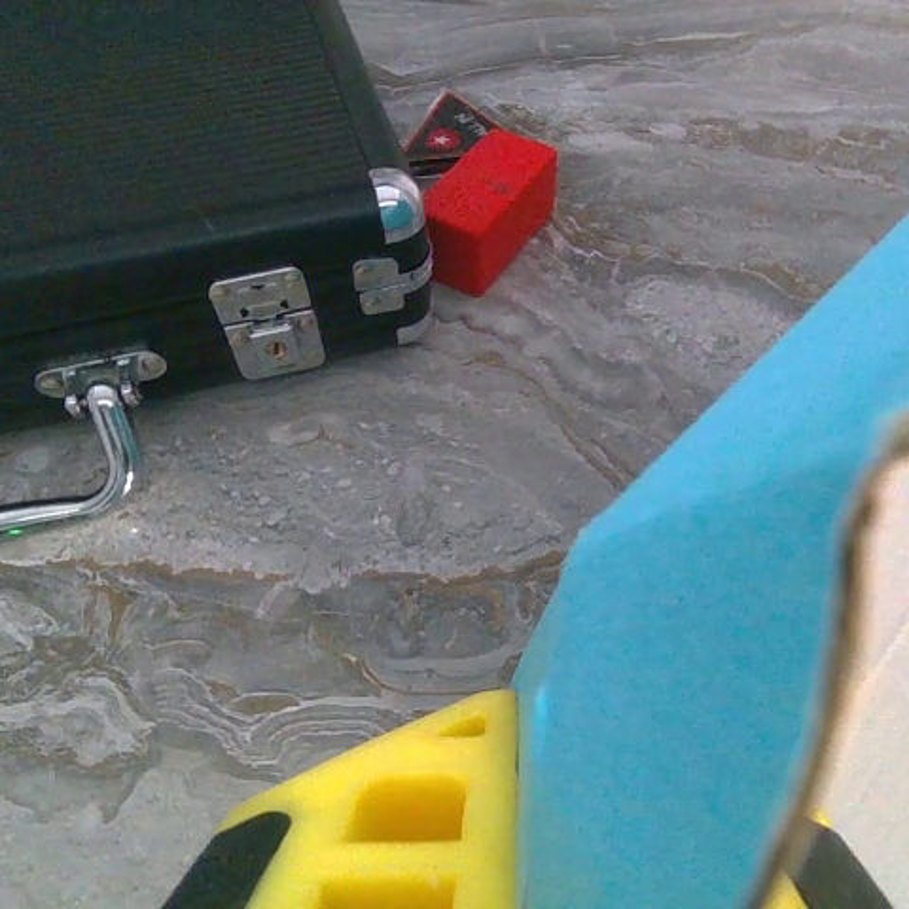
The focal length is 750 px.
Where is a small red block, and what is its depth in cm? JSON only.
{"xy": [493, 199], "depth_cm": 26.5}
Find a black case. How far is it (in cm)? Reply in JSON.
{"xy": [165, 188], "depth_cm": 21.0}
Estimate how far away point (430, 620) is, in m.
0.21
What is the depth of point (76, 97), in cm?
23.5
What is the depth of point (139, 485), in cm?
22.9
